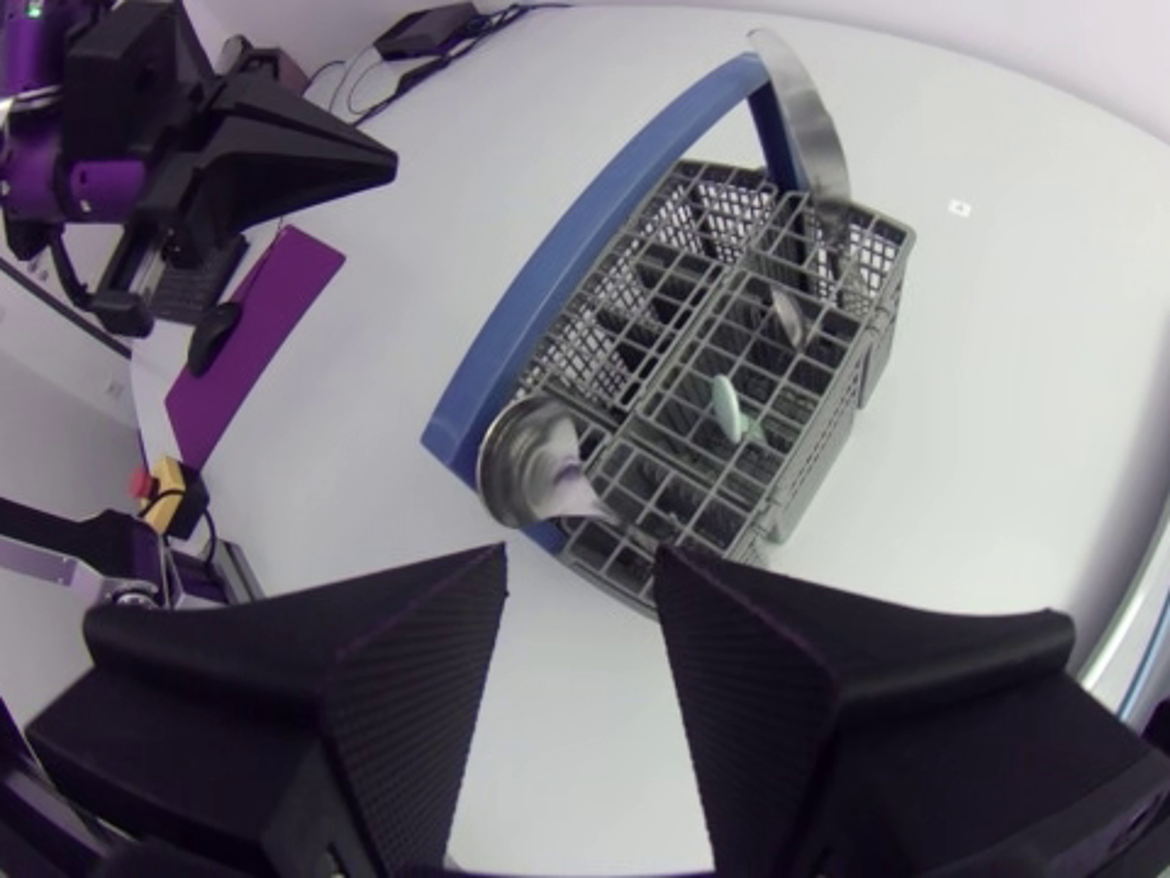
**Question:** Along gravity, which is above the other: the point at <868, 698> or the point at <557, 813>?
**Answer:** It's the point at <868, 698>.

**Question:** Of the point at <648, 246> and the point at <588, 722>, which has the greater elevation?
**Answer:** The point at <648, 246> is higher.

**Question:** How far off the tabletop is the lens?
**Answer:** It's 33.0cm up.

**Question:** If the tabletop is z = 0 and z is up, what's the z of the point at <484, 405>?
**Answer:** It's 21.1cm up.

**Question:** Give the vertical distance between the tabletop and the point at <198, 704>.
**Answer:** It's 29.4cm up.

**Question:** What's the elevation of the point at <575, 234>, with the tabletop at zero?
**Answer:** Its height is 21.9cm.

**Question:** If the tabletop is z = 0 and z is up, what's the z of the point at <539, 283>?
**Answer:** Its height is 21.8cm.

